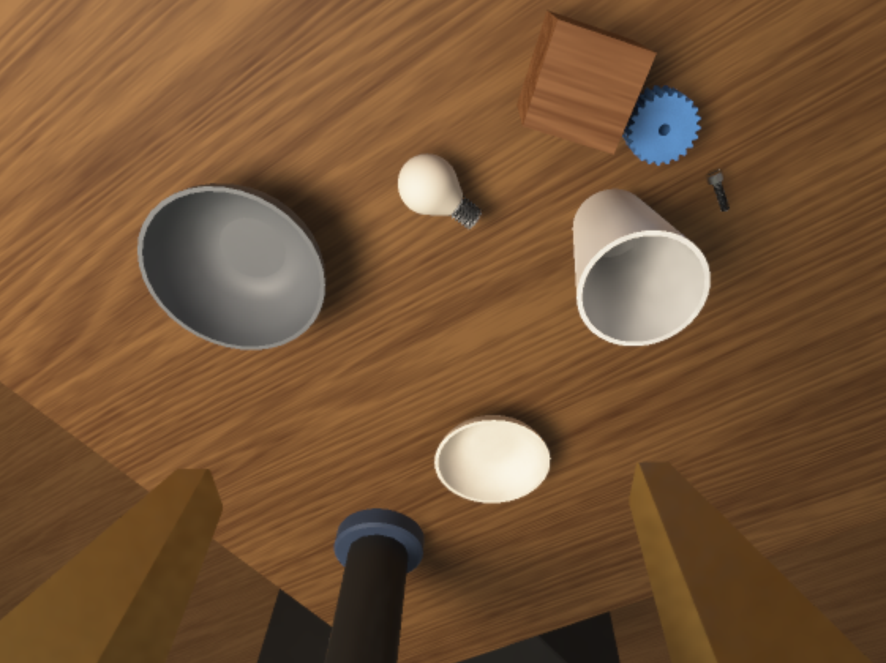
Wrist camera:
The left/right displacement of the cube relative to the tool tip is 7.4 centimeters to the right.
The gear has a depth from the camera of 37.5 centimeters.
With respect to the fingers, point (629, 305) is located on the right.
The side of the gripper that the gear is on is the right.
